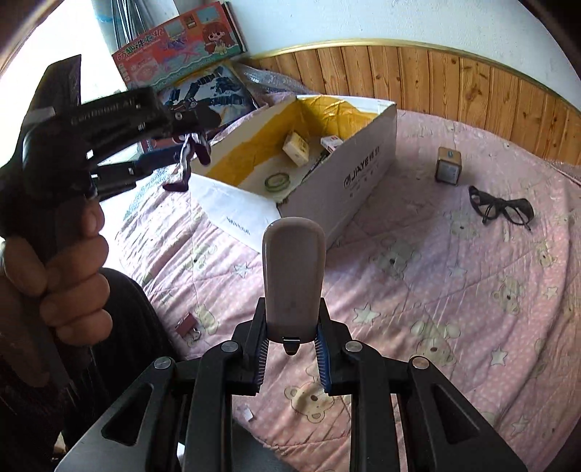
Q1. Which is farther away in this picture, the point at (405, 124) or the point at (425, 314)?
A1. point at (405, 124)

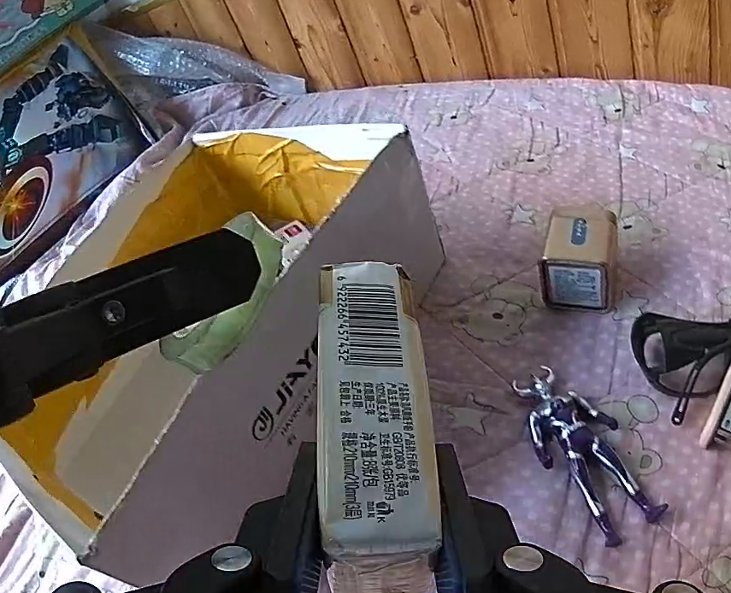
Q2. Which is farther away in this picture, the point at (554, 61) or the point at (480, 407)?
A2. point at (554, 61)

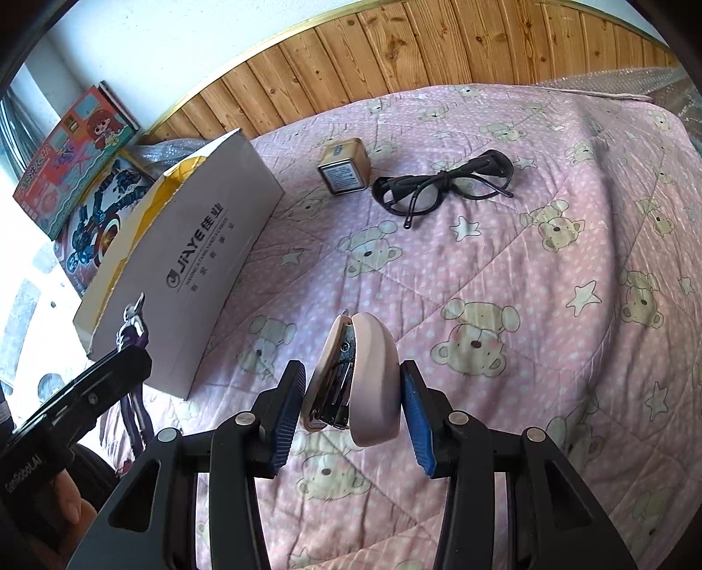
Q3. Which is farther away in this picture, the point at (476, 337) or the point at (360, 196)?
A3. point at (360, 196)

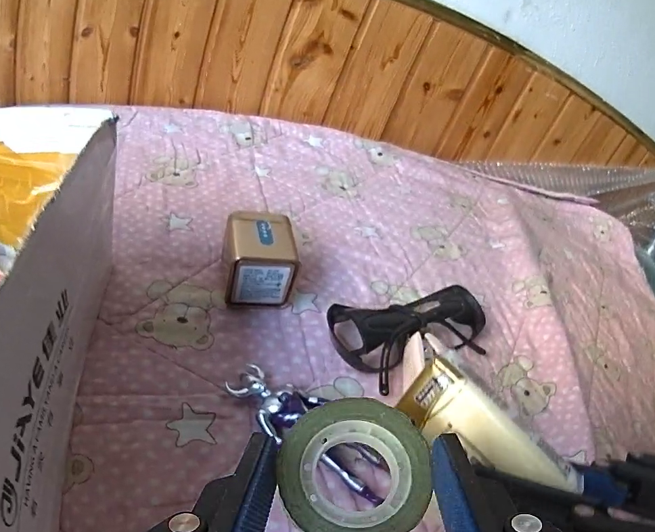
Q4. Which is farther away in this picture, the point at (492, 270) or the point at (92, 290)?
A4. point at (492, 270)

